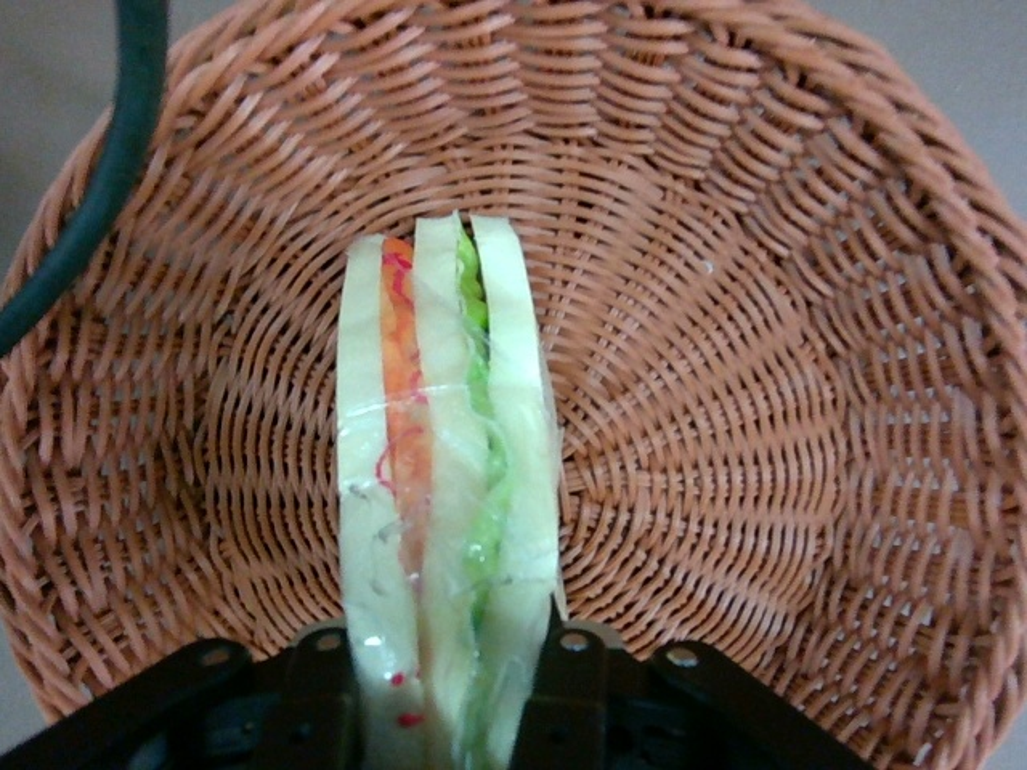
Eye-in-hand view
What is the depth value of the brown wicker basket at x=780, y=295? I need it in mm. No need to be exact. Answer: ~196 millimeters
